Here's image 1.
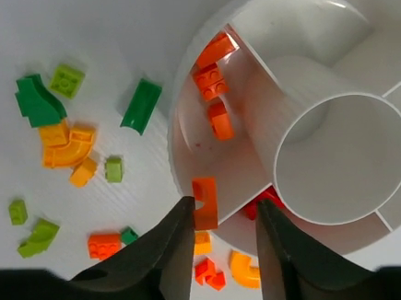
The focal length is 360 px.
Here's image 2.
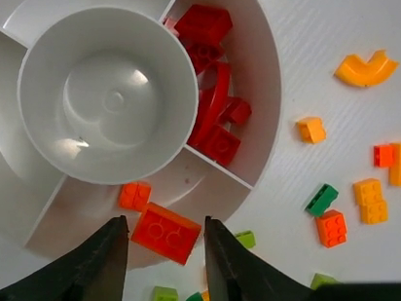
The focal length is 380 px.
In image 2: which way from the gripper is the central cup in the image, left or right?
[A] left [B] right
[A] left
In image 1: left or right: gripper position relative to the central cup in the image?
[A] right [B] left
[B] left
